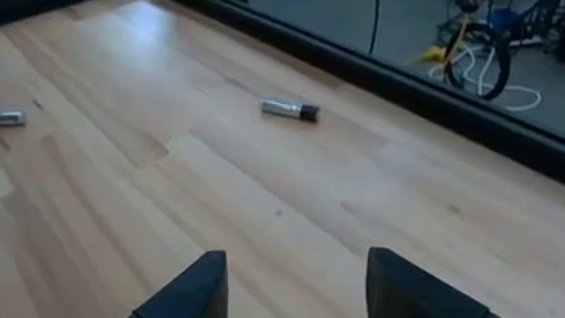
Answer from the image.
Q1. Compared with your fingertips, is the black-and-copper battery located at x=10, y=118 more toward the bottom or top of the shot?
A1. The black-and-copper battery located at x=10, y=118 is closer to the top edge than the fingertips.

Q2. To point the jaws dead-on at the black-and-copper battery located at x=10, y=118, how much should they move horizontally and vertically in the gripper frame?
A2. You'd move 18.4 cm to the left and 3.1 cm down.

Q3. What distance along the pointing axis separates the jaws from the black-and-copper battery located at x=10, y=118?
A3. That'd be 27.8 cm.

